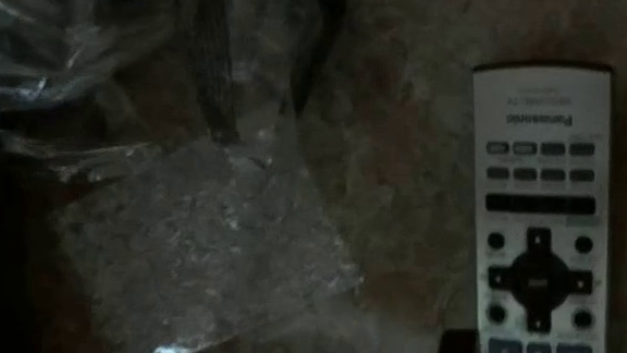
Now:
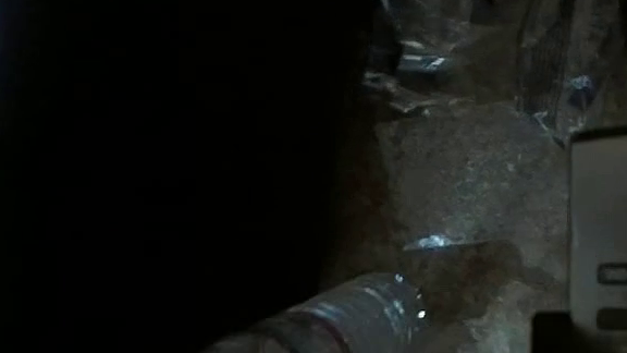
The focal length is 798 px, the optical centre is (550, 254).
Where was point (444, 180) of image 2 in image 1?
[157, 265]
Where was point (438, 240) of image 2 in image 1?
[168, 352]
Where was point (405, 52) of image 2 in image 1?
[0, 85]
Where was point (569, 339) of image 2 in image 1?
on the gripper
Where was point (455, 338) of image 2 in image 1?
out of view
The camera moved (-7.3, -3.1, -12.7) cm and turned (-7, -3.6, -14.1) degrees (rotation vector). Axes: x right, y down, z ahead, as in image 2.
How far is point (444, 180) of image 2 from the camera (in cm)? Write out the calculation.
Match in image 1: (157, 265)
Lens distortion: small
Corrected for the turn = (157, 265) rotated by (7, 3.6, 14.1) degrees = (233, 80)
Parallax in x = 233 - 444 = -211 px
Pixels from centre = 233 - 550 = -317 px
Depth = (focal length × move right - pixels from centre × move ahead) / parallax = (798 × (-7.3) - (-317) × (-12.7)) / (-211) = (-5825.4 - 4025.9) / (-211) = -9851.3 / (-211) = 46.7 cm
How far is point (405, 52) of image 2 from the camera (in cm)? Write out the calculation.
Match in image 1: (0, 85)
Lens distortion: small
Corrected for the turn = (0, 85) rotated by (7, 3.6, 14.1) degrees = (118, -136)
Parallax in x = 118 - 405 = -287 px
Pixels from centre = 118 - 550 = -432 px
Depth = (focal length × move right - pixels from centre × move ahead) / parallax = (798 × (-7.3) - (-432) × (-12.7)) / (-287) = (-5825.4 - 5486.4) / (-287) = -11311.8 / (-287) = 39.4 cm
